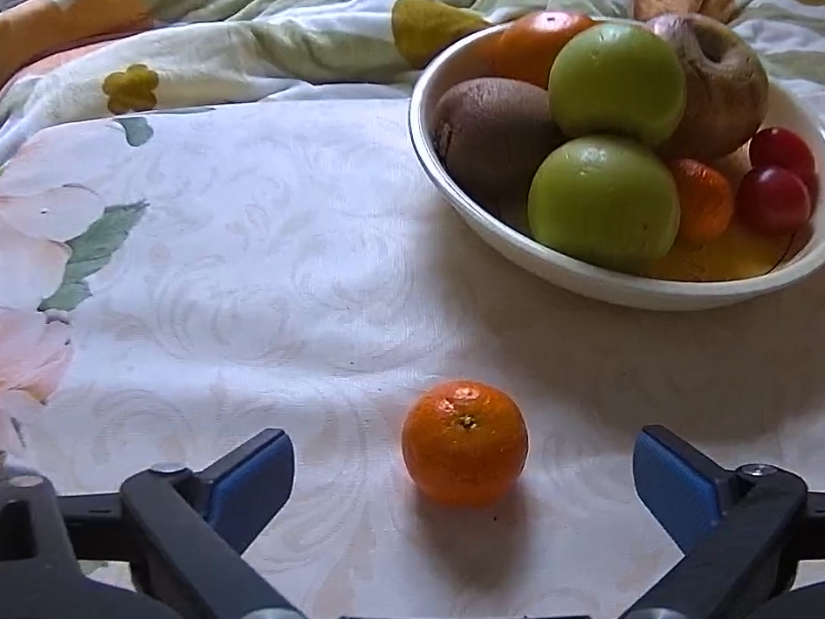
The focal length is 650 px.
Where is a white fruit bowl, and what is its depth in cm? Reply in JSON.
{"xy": [466, 60], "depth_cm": 29.9}
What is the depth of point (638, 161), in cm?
21.3
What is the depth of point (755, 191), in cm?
25.0
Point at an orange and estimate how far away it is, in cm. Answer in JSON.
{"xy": [462, 435], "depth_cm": 17.4}
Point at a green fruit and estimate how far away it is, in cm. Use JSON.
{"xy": [617, 80], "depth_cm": 21.6}
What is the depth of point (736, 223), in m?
0.259
